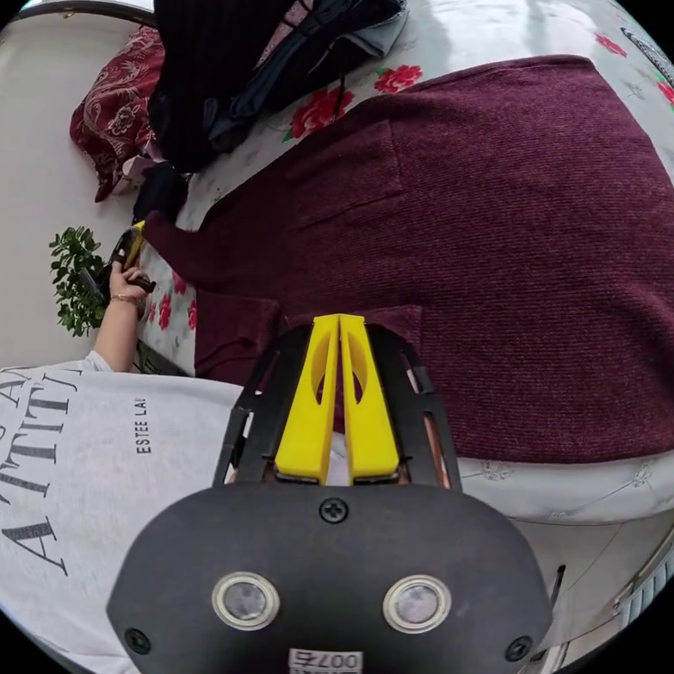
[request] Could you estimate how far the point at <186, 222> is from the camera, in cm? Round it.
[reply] Somewhere near 62 centimeters.
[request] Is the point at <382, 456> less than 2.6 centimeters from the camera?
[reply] no
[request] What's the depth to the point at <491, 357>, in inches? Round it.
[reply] The depth is 8 inches.
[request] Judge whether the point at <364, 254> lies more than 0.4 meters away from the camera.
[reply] no
